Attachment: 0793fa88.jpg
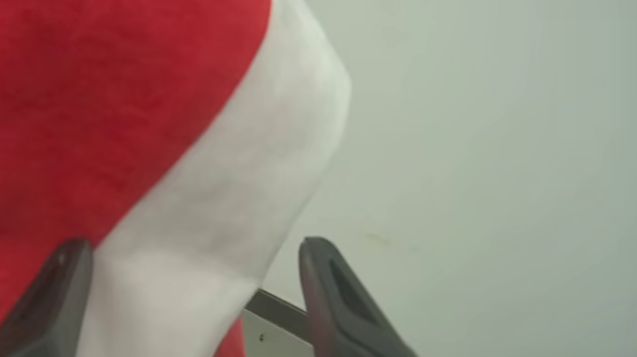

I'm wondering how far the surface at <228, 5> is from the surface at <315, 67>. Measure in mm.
23 millimeters
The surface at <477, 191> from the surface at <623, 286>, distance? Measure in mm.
151 millimeters
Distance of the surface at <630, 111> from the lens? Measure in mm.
469 millimeters
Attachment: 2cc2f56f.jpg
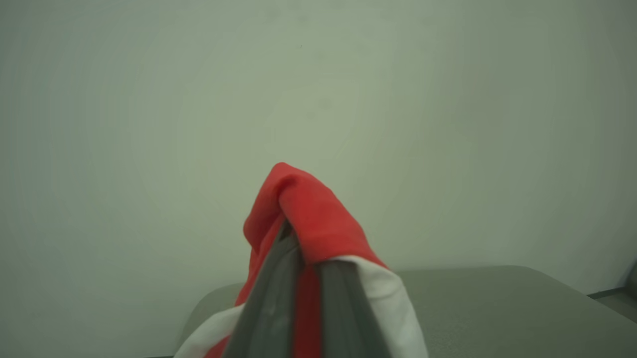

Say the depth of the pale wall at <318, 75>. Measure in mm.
501 millimeters
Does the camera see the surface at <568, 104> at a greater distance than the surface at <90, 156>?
yes
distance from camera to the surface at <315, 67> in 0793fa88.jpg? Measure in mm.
115 millimeters
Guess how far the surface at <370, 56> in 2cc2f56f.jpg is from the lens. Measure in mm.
506 millimeters
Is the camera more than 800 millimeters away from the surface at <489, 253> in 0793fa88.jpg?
no
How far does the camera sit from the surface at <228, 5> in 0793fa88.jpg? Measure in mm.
102 millimeters
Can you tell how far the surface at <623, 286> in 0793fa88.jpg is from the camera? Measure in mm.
519 millimeters
